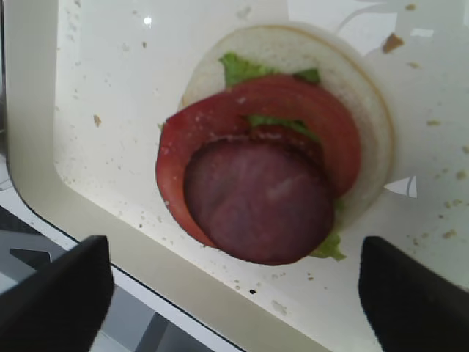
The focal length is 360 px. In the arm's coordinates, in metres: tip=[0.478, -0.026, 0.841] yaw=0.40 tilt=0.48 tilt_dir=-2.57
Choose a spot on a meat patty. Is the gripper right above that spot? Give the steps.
Meat patty: pixel (259, 199)
Spot straight below the gripper: (262, 228)
Gap right in the image ≈ -0.003 m
Gap up in the image ≈ 0.011 m
Image right, in the arm's axes = (cos(yaw), sin(yaw)) = (cos(0.40), sin(0.40)) = (0.921, 0.389)
Image up, in the arm's axes = (-sin(yaw), cos(yaw)) = (-0.389, 0.921)
Move = gap right × image right + gap up × image up = -0.003 × (0.921, 0.389) + 0.011 × (-0.389, 0.921) = (-0.007, 0.009) m
Goal = tip + move = (0.478, -0.026) + (-0.007, 0.009) = (0.471, -0.017) m
Distance to move = √((-0.007)² + 0.009²) = 0.011 m
Lined up (within 0.02 m)? 0.011 < 0.02, so yes
